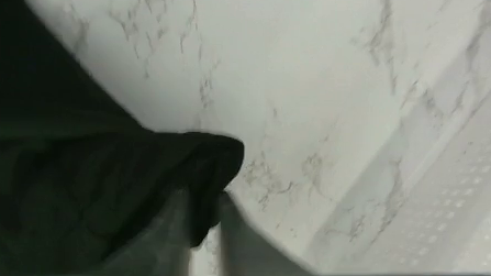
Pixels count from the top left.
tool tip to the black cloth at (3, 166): 16 cm
